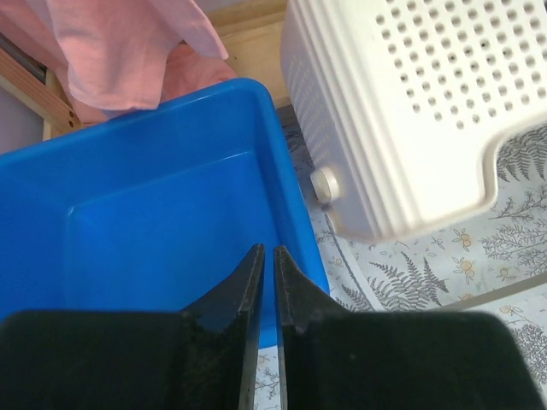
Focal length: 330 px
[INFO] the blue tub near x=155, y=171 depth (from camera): 19.8 inches
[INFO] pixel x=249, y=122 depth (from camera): 17.6 inches
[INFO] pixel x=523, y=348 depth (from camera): 14.7 inches
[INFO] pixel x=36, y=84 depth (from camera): 19.5 inches
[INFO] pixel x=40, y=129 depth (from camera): 21.8 inches
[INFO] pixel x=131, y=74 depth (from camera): 11.8 inches
